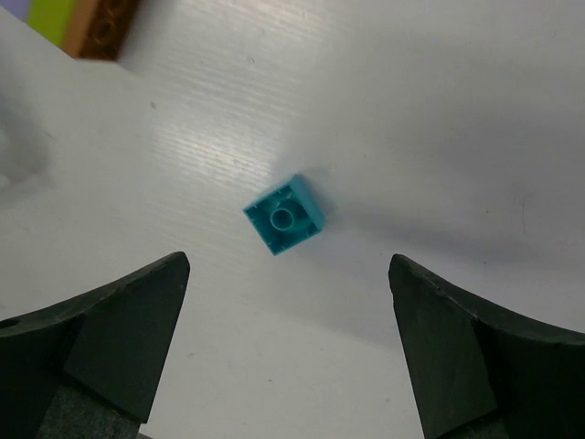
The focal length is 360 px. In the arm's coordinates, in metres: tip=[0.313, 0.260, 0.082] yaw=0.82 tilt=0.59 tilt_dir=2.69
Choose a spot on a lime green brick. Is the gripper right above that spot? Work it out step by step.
Lime green brick: pixel (49, 16)
Going straight down, the gripper lands at: (306, 226)
Error right in the image ≈ -0.116 m
Error up in the image ≈ 0.101 m
Image right, in the arm's axes = (cos(yaw), sin(yaw)) = (cos(0.82), sin(0.82)) = (0.682, 0.731)
Image up, in the arm's axes = (-sin(yaw), cos(yaw)) = (-0.731, 0.682)
Move = error right × image right + error up × image up = -0.116 × (0.682, 0.731) + 0.101 × (-0.731, 0.682) = (-0.153, -0.016) m
New position = tip + move = (0.313, 0.260) + (-0.153, -0.016) = (0.160, 0.244) m
Length of the move = √((-0.153)² + (-0.016)²) = 0.154 m
Lined up (within 0.02 m)? 0.154 ≥ 0.02, so no
